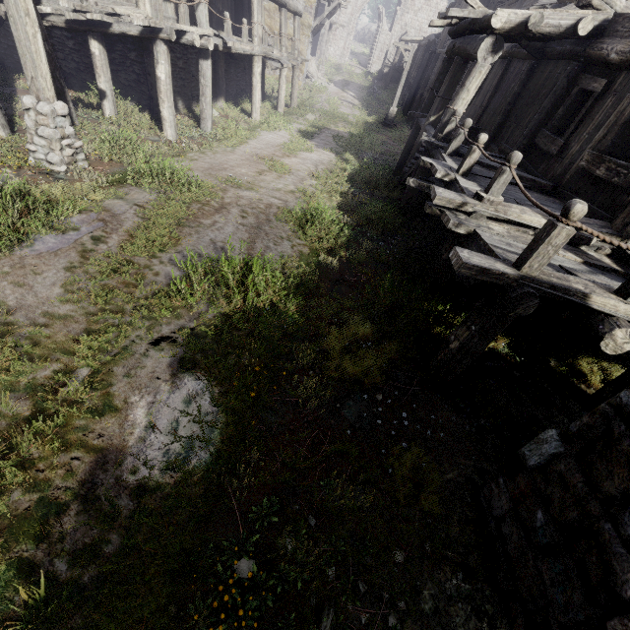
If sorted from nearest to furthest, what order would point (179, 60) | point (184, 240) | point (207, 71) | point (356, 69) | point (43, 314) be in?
point (43, 314) → point (184, 240) → point (207, 71) → point (179, 60) → point (356, 69)

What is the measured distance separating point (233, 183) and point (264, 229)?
239cm

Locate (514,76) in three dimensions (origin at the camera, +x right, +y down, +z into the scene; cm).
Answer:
(656, -785, 1036)

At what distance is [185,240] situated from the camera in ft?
18.0

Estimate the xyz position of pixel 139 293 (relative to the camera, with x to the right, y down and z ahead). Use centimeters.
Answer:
(-237, -29, 425)

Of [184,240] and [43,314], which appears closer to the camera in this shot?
[43,314]

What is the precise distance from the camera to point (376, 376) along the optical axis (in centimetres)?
423

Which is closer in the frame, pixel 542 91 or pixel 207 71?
pixel 542 91

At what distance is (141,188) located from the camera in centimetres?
664

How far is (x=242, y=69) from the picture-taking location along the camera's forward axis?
57.8 ft

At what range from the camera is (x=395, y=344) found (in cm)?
451

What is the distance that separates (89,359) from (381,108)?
33654 mm

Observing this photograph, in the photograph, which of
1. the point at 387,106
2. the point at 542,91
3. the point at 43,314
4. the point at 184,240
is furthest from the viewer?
the point at 387,106

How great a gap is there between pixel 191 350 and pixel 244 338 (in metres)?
0.65

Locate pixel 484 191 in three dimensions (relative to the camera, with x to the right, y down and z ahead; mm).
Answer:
(2784, -2025, 5164)

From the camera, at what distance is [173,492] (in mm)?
2654

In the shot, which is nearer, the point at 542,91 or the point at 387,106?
the point at 542,91

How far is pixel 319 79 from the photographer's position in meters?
31.2

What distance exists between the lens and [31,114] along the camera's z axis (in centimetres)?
612

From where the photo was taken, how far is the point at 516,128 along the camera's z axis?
361 inches

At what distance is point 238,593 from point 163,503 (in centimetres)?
88

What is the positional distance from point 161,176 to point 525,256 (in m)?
6.82

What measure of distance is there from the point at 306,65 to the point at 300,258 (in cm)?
3115
